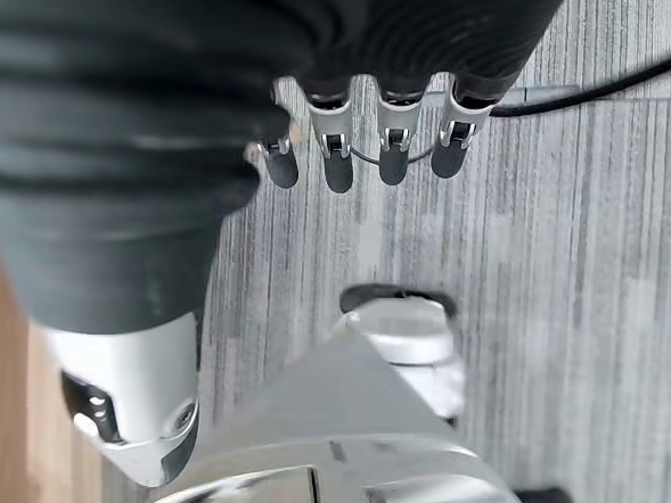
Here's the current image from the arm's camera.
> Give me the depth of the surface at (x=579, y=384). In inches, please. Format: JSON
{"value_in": 20.7}
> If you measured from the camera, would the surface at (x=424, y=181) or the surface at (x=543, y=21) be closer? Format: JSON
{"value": "surface at (x=543, y=21)"}
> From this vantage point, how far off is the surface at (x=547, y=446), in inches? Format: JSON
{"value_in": 21.2}
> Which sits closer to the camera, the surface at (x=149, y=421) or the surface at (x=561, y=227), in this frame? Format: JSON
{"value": "surface at (x=149, y=421)"}
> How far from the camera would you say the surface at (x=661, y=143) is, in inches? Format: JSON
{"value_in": 20.6}
